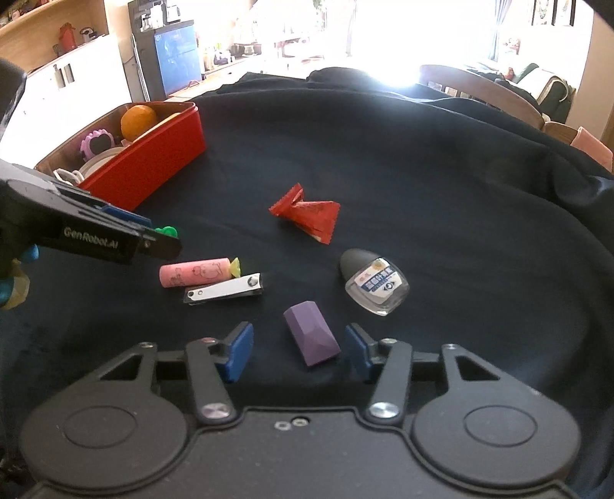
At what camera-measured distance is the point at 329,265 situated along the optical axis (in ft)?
0.69

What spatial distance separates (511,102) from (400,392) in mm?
984

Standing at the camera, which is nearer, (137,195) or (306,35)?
(137,195)

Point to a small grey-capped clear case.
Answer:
(374, 282)

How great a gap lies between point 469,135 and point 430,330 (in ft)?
0.82

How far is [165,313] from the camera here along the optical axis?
18.7 centimetres

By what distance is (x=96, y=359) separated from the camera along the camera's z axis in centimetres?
16.1

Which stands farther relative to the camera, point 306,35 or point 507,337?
point 306,35

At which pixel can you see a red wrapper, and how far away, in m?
(307, 213), 0.223 m

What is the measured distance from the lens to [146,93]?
5.604 ft

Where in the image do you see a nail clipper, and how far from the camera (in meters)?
(225, 289), 0.187 meters

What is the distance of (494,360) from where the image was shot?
15.4 centimetres

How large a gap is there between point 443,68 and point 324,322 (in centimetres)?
96.1

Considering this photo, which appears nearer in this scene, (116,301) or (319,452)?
(319,452)

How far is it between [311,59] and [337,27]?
0.81 meters

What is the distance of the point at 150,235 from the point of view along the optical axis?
16.0 cm

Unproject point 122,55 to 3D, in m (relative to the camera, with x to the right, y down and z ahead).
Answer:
(-1.423, -1.652, 1.484)

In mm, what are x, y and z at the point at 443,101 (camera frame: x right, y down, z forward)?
(201, -227, 319)

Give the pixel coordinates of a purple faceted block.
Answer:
(312,338)

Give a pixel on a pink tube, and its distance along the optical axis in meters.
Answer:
(197, 271), 0.193 meters

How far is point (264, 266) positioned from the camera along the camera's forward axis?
212 millimetres

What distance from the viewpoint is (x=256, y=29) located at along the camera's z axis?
95.43 inches
